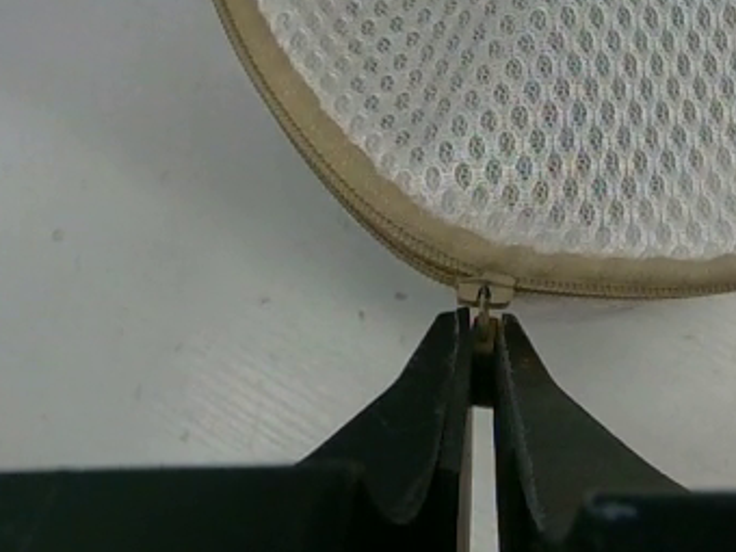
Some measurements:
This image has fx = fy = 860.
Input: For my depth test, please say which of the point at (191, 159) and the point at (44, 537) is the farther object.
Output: The point at (191, 159) sits farther back.
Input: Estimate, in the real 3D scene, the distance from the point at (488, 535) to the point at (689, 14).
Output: Estimated: 20.4 cm.
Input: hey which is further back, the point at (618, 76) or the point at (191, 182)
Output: That's the point at (191, 182).
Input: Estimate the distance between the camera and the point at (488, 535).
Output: Its depth is about 29.4 cm.
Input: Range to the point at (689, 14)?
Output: Estimated at 14.2 cm.
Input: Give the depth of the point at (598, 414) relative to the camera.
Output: The camera is 28.9 cm from the point at (598, 414).
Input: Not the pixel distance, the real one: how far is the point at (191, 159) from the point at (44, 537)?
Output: The distance is about 30.5 cm.
